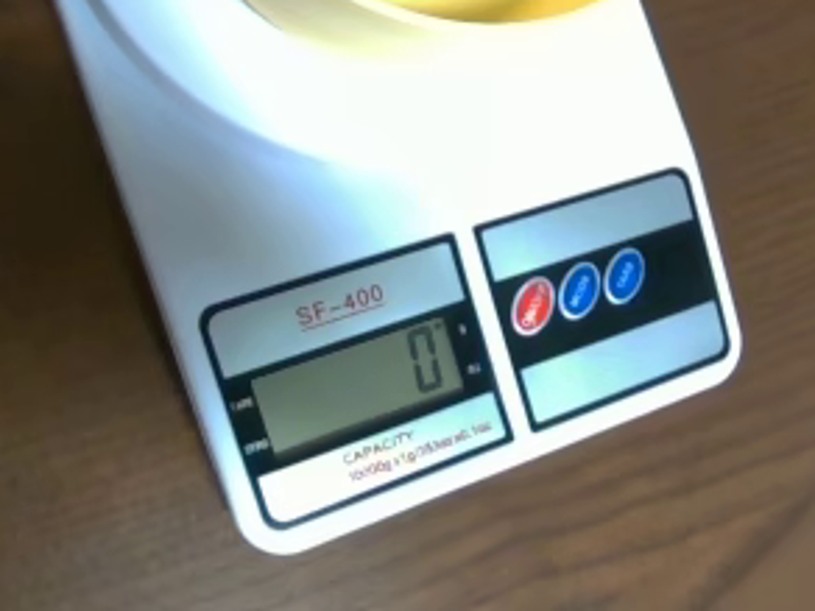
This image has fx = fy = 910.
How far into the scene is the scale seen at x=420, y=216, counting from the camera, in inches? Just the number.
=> 8.9
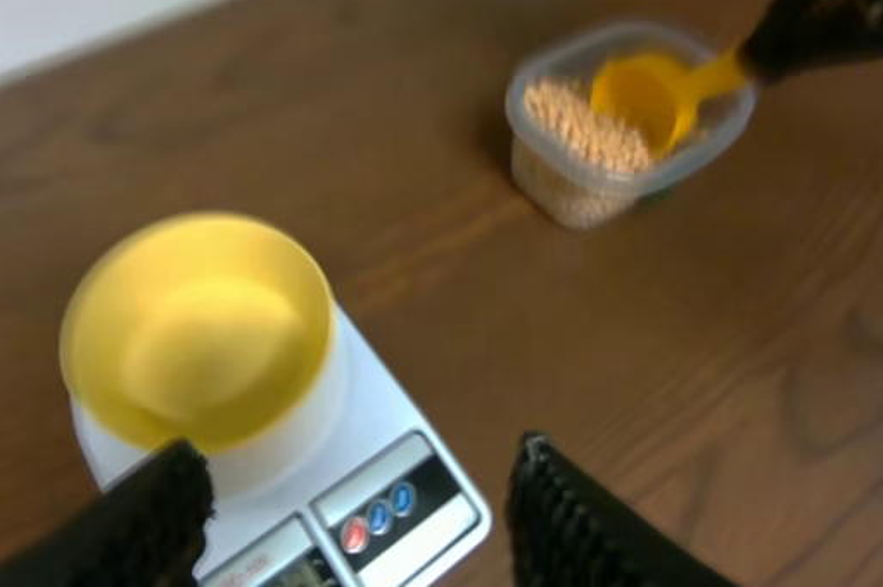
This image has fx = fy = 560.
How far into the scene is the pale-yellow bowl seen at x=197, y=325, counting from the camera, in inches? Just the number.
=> 11.5
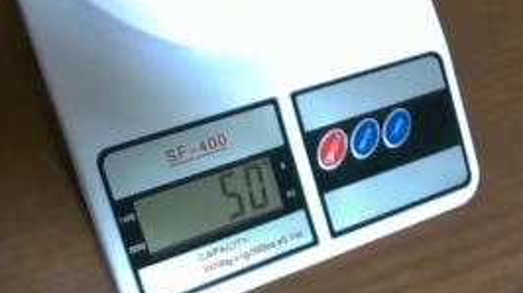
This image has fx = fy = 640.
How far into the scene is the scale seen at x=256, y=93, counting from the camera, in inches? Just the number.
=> 8.9
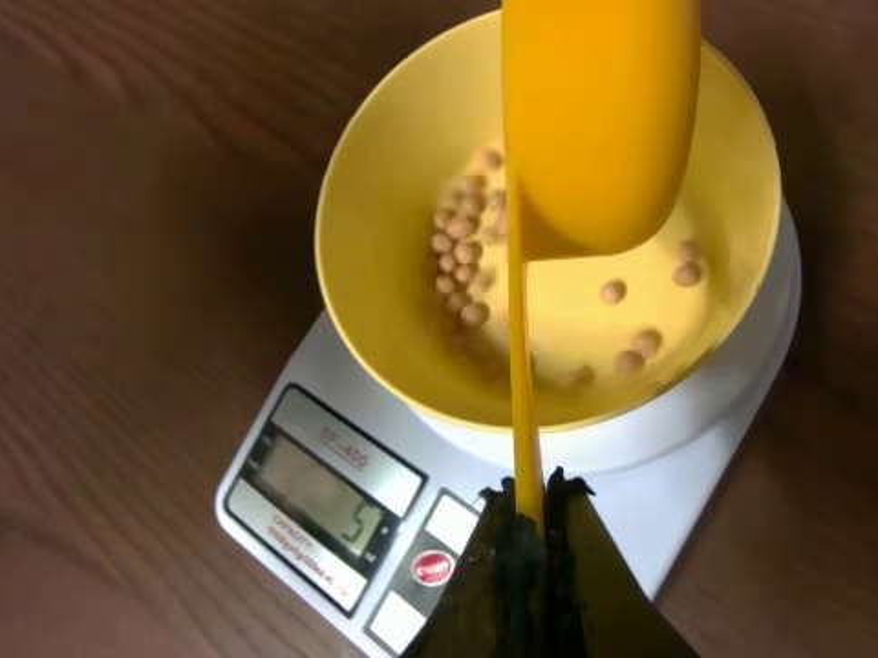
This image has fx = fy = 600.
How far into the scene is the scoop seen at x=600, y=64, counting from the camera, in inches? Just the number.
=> 4.1
